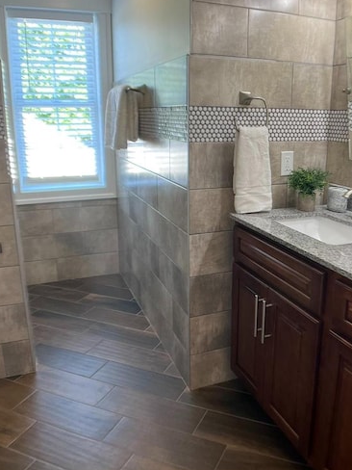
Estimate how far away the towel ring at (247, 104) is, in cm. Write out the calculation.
Endpoints: (249, 91), (249, 126)
Actual size ≈ 16.3 cm
Size in the image = 126 − 91 = 35 px
Focal length ≈ 430 px
Depth = focal length × actual size / size in the image = 430 × 16.3 / 35 = 200.3 cm
